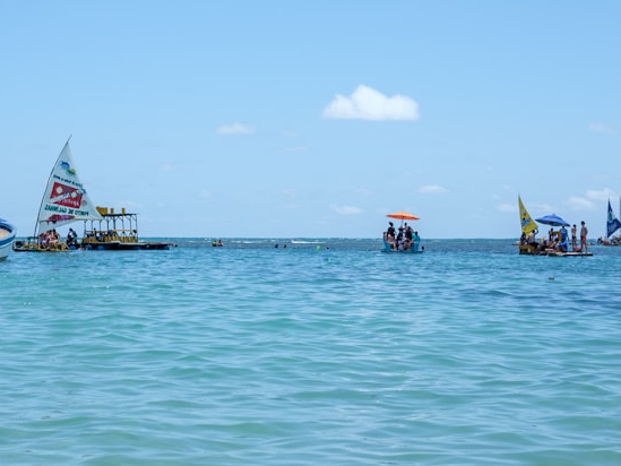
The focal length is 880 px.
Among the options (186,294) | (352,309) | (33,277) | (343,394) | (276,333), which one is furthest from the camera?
(33,277)

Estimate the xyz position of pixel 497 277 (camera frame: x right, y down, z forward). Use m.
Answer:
(8.68, 2.07, 42.28)

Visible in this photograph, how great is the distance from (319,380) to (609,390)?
12.8 feet

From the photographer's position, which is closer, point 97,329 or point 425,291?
point 97,329

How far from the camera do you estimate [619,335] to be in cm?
1895

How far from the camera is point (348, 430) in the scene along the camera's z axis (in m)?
9.72

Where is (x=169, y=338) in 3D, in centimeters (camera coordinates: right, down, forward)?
(-277, 207, 1706)

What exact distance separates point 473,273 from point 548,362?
3211 centimetres

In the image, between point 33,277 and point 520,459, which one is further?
point 33,277

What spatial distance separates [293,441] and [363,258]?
63874 millimetres

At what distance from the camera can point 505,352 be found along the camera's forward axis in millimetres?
15995

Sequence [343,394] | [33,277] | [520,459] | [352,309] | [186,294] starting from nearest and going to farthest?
[520,459]
[343,394]
[352,309]
[186,294]
[33,277]

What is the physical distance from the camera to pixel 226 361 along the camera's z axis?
1433 centimetres

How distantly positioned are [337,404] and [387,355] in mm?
4250

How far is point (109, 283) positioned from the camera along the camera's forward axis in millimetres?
34868

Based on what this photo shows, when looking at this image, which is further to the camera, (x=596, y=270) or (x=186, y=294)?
(x=596, y=270)

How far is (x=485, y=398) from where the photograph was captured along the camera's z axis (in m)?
11.6

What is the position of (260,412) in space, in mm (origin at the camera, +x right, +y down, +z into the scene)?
(-603, 2135, 10547)

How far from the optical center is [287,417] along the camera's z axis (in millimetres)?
10249

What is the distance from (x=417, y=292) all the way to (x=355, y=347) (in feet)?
50.4

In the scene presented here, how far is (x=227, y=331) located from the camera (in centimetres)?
1829

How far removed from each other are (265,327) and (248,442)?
33.4ft

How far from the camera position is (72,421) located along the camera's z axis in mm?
9787
